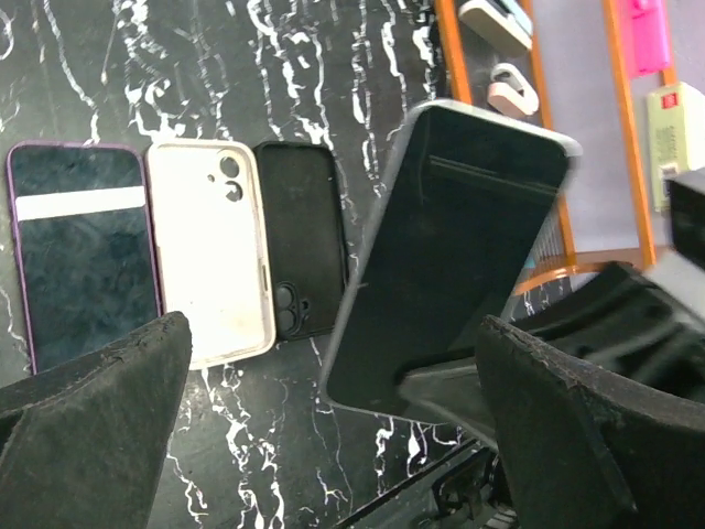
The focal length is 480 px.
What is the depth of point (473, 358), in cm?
21.8
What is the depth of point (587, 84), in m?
0.618
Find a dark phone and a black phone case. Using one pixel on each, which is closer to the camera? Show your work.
Dark phone: pixel (476, 170), depth ≈ 18.4 cm
Black phone case: pixel (301, 197), depth ≈ 38.0 cm
Depths: 18.4 < 38.0
Closer to the camera: dark phone
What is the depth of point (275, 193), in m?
0.367
